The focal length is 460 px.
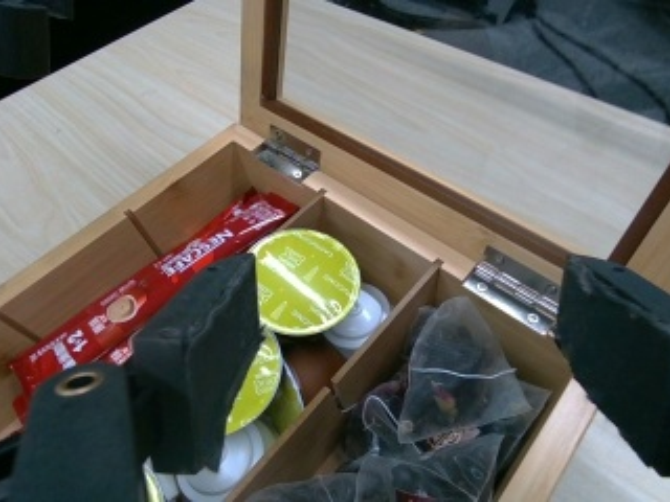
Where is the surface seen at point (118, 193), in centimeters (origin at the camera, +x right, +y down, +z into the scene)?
(-16.2, -4.3, 35.4)

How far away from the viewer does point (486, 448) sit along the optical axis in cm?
16.4

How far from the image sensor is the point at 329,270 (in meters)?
0.203

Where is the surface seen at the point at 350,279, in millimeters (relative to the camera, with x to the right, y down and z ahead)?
(7, 13, 203)

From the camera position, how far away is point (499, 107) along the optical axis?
0.601 ft

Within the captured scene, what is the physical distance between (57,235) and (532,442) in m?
0.331

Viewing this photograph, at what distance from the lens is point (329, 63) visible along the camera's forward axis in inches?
8.87

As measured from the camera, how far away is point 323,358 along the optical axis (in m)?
0.206

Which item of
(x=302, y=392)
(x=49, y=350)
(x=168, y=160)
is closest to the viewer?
(x=302, y=392)

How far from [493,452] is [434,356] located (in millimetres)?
40

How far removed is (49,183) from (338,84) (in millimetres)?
268

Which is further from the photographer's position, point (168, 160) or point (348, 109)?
point (168, 160)

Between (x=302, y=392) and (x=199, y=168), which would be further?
(x=199, y=168)

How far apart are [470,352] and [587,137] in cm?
9.2

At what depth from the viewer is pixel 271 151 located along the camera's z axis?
254 mm

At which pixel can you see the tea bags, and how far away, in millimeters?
(459,367), 168 millimeters

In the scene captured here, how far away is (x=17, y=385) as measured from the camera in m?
0.237

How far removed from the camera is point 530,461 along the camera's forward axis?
146 mm
